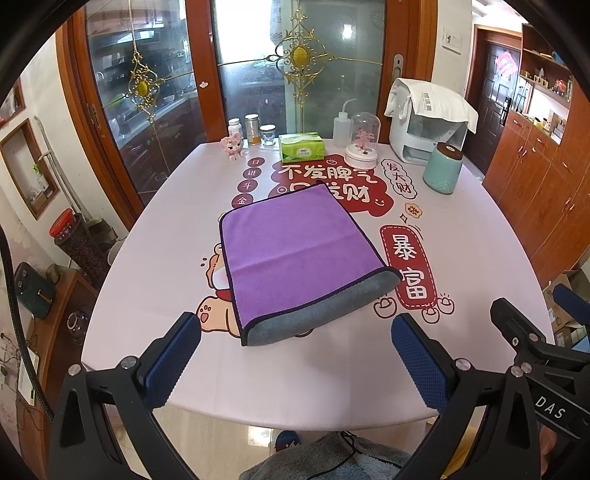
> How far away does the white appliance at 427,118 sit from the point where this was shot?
~554 mm
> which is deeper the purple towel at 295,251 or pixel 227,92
pixel 227,92
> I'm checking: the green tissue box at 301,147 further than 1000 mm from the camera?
no
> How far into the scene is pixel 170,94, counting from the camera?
~690 mm
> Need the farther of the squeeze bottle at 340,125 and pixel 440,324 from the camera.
the squeeze bottle at 340,125
